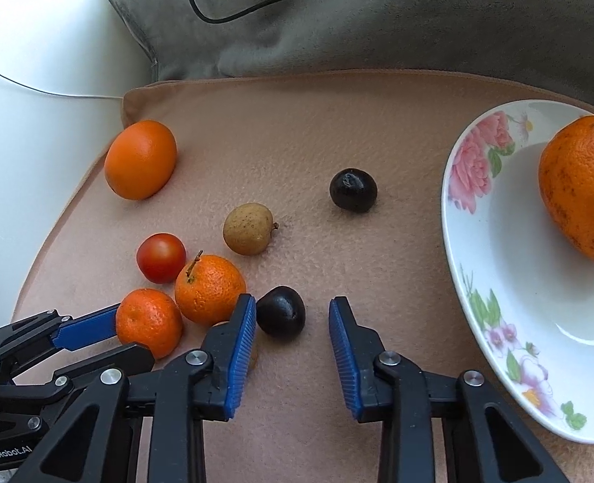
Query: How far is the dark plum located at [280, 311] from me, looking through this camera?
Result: Its depth is about 12.2cm.
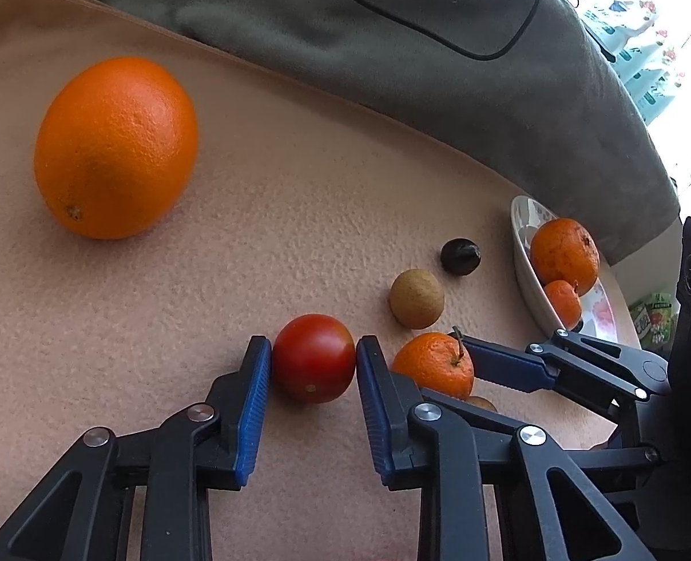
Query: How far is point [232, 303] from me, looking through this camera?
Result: Its depth is about 12.9cm.
